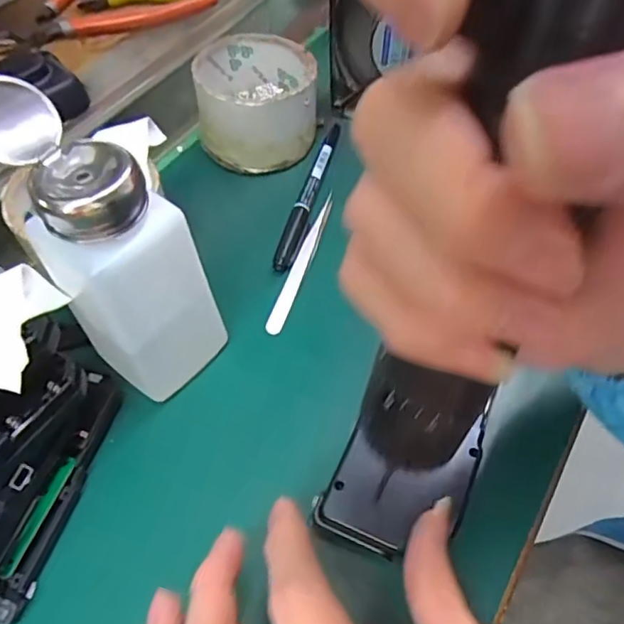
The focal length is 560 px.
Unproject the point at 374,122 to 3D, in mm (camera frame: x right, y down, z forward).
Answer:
(13, -38, 114)

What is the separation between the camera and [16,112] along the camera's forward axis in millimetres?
213

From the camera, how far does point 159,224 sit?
0.752 feet

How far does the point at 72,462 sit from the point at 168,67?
0.252m

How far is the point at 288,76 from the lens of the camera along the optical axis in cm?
41.0

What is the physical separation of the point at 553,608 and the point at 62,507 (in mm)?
322

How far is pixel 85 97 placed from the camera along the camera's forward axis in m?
0.339

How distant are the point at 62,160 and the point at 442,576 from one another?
0.685ft

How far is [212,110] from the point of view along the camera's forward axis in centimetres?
36.0

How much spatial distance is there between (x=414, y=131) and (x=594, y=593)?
1.263 feet

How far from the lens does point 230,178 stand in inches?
15.46

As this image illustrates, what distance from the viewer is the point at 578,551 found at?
0.386 meters

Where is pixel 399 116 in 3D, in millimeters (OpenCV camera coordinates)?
(17, -38, 110)

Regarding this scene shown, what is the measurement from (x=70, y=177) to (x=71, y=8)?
26.1 centimetres

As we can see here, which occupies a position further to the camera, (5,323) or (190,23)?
(190,23)

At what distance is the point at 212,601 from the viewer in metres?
0.182

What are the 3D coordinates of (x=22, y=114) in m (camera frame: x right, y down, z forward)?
(-0.109, -0.074, 0.214)

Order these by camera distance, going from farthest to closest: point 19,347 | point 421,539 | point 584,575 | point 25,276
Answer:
point 584,575
point 25,276
point 19,347
point 421,539

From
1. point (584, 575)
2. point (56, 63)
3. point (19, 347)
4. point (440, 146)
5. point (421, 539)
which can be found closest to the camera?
point (440, 146)

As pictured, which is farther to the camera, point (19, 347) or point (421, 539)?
point (19, 347)

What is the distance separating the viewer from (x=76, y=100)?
33.3cm

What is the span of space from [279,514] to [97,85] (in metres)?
0.288
